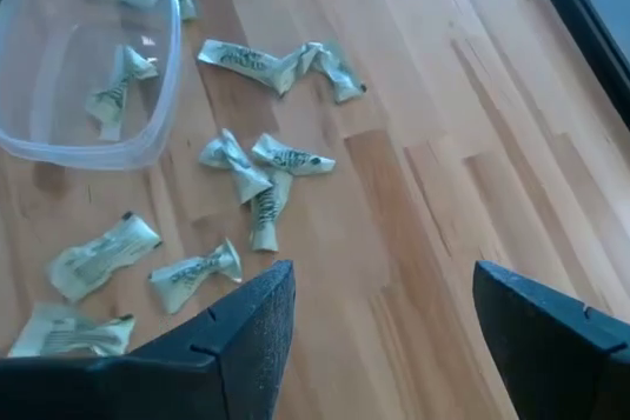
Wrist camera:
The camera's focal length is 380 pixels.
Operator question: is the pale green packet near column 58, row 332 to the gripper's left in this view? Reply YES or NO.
YES

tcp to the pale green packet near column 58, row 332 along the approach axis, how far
8.5 centimeters

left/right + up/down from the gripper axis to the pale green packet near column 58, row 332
left by 18.3 centimeters / down by 8.9 centimeters

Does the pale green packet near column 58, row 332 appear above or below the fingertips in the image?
below

